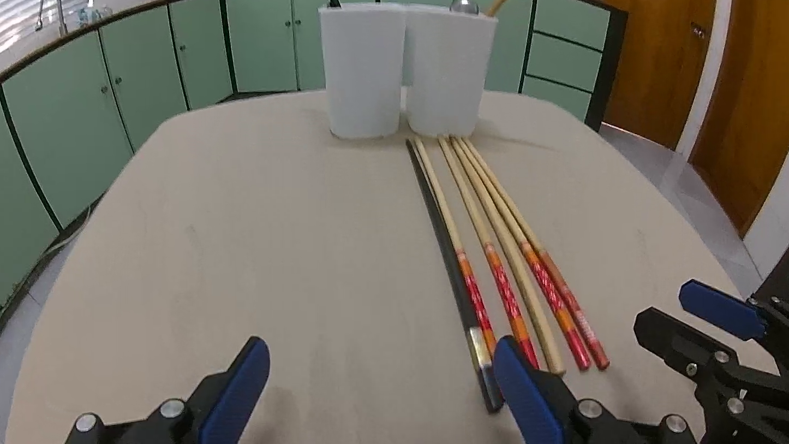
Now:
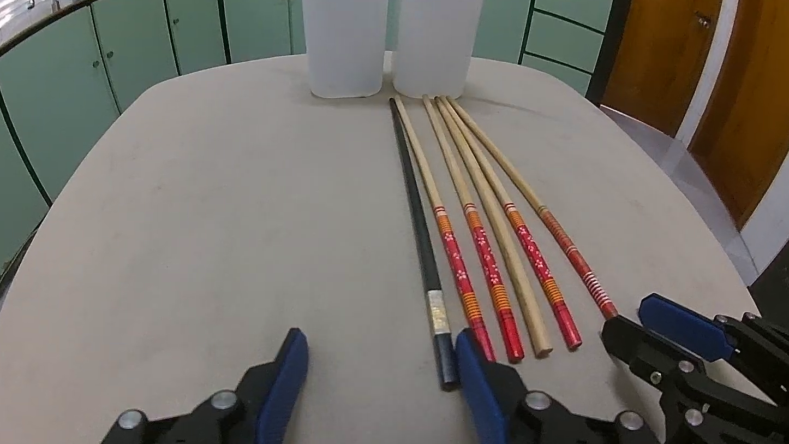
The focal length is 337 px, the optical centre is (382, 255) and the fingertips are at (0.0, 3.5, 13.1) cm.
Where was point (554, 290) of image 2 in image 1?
[566, 319]
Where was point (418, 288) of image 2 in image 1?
[450, 322]
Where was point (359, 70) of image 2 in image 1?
[377, 110]
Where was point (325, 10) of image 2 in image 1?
[345, 53]
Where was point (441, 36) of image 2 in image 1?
[455, 77]
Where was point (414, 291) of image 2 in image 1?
[443, 325]
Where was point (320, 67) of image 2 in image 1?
[339, 109]
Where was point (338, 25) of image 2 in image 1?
[358, 68]
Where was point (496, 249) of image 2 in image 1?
[514, 285]
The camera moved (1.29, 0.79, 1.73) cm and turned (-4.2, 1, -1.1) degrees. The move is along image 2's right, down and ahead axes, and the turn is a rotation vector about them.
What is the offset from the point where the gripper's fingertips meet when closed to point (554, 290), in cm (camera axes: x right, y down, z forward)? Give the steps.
Match in image 1: (566, 319)
Lens distortion: too large to triangulate
Estimated depth ≈ 14.2 cm
Right of the camera ≈ 8.1 cm
Down from the camera ≈ 1.6 cm
From the fingertips = (right, down, depth) - fingertips = (8.1, 1.6, 14.2) - (0.0, 3.5, 13.1) = (8.1, -1.9, 1.1) cm
Between the fingers? no
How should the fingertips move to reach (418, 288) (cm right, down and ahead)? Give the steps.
Match in image 1: (450, 322)
Lens distortion: small
Corrected for the turn = (450, 322) rotated by (4.2, -1, 1.1) degrees = (442, 298)
Shift in x = 442 - 418 = 24 px
Pixels from centre = 442 - 382 = 60 px
Depth = (focal length * move right - pixels from centre * move ahead) / shift = (337 * 1.29 - 60 * 1.73) / 24 = (434.73 - 103.8) / 24 = 330.93 / 24 = 13.8 cm
Right of the camera = (x - centre x) * depth / focal length = (418 - 382) * 13.8 / 337 = 1.5 cm
Down from the camera = (y - centre y) * depth / focal length = (288 - 255) * 13.8 / 337 = 1.4 cm
From the fingertips = (right, down, depth) - fingertips = (1.5, 1.4, 13.8) - (0.0, 3.5, 13.1) = (1.5, -2.1, 0.7) cm
Between the fingers? no
